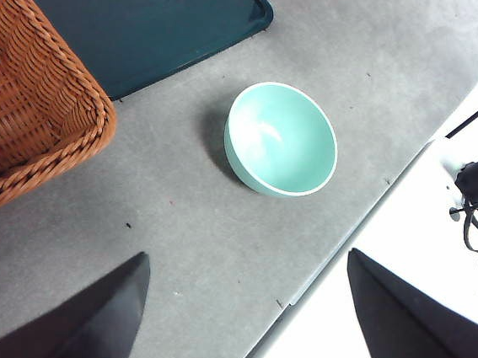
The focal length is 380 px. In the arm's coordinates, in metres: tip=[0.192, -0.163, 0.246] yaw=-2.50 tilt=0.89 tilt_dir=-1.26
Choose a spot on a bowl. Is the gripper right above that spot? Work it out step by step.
Bowl: at (280, 136)
Spot straight below the gripper: (149, 323)
Offset right in the picture ≈ 0.121 m
Offset up in the picture ≈ 0.199 m
Picture right, in the arm's axes = (cos(yaw), sin(yaw)) = (cos(-2.50), sin(-2.50)) = (-0.801, -0.598)
Picture up, in the arm's axes = (-sin(yaw), cos(yaw)) = (0.598, -0.801)
Move = offset right * picture right + offset up * picture up = 0.121 * (-0.801, -0.598) + 0.199 * (0.598, -0.801) = (0.022, -0.232) m
Target = tip + move = (0.192, -0.163) + (0.022, -0.232) = (0.214, -0.395) m
Distance to move = sqrt(0.022^2 + (-0.232)^2) = 0.233 m
Lined up (within 0.02 m)? 0.233 >= 0.02, so no
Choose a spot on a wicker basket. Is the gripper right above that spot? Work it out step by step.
Wicker basket: at (45, 114)
Spot straight below the gripper: (149, 323)
Offset right in the picture ≈ -0.108 m
Offset up in the picture ≈ 0.159 m
Picture right, in the arm's axes = (cos(yaw), sin(yaw)) = (cos(-2.50), sin(-2.50)) = (-0.801, -0.598)
Picture up, in the arm's axes = (-sin(yaw), cos(yaw)) = (0.598, -0.801)
Move = offset right * picture right + offset up * picture up = -0.108 * (-0.801, -0.598) + 0.159 * (0.598, -0.801) = (0.182, -0.063) m
Target = tip + move = (0.192, -0.163) + (0.182, -0.063) = (0.374, -0.226) m
Distance to move = sqrt(0.182^2 + (-0.063)^2) = 0.193 m
Lined up (within 0.02 m)? 0.193 >= 0.02, so no
